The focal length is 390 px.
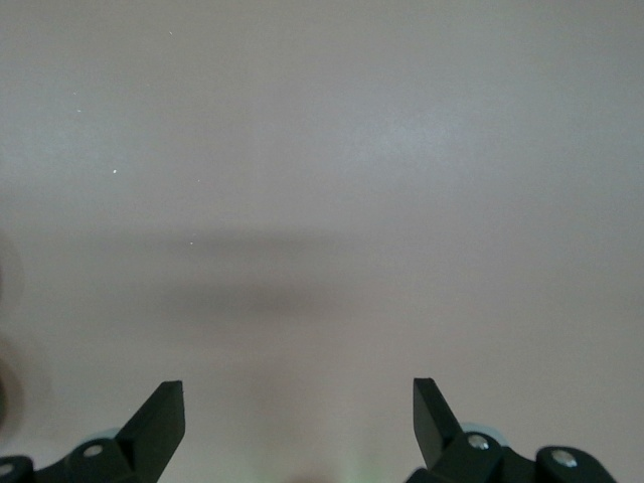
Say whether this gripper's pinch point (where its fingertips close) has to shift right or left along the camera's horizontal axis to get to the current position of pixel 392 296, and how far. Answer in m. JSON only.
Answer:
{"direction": "right", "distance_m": 0.118}

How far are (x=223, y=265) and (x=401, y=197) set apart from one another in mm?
294

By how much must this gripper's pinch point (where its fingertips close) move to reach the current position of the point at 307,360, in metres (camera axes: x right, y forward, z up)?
(-0.017, 0.471, -0.132)

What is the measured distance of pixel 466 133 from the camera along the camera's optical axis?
56.3cm

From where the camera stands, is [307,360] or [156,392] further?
[307,360]

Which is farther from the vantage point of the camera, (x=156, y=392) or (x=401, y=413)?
(x=401, y=413)

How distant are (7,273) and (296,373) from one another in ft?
1.643

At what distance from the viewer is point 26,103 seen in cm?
58.3

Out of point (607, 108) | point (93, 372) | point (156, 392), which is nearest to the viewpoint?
point (156, 392)

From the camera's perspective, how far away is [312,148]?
1.892 feet

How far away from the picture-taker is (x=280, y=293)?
617 millimetres

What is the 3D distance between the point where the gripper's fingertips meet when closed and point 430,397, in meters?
0.058

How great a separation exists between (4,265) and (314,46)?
0.603 metres

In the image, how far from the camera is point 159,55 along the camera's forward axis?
56.4 cm

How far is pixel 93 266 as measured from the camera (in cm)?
62.3

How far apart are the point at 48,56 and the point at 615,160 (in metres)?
0.845

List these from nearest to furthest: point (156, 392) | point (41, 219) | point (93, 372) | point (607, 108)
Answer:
point (156, 392)
point (607, 108)
point (41, 219)
point (93, 372)

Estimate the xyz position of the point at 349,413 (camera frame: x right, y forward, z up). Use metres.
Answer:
(0.042, 0.648, -0.284)

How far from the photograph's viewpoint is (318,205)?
1.938 ft

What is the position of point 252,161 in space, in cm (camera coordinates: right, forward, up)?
(-10.9, 58.4, 12.2)

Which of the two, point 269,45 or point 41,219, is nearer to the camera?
point 269,45

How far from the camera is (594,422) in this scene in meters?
0.631

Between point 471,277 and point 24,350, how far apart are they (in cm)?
74.9

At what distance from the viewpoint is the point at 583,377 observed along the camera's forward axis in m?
0.619

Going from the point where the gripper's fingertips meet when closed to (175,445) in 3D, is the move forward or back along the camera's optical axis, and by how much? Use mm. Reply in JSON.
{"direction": "back", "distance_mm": 22}

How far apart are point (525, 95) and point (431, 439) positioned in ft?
1.857

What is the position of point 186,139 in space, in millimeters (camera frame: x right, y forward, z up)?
(-207, 582, 156)
